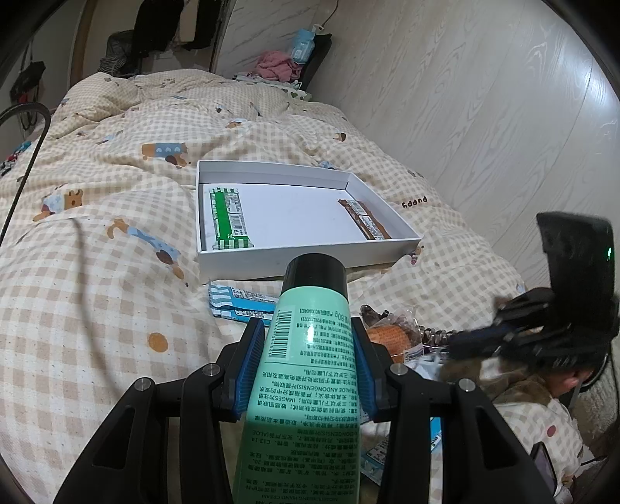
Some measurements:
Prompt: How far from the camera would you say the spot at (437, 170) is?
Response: Looks like 26.7 inches.

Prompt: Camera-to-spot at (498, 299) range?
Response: Approximately 8.0 inches.

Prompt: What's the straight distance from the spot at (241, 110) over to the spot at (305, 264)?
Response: My estimate is 27.9 inches.

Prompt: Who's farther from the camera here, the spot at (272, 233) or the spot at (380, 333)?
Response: The spot at (272, 233) is further away.

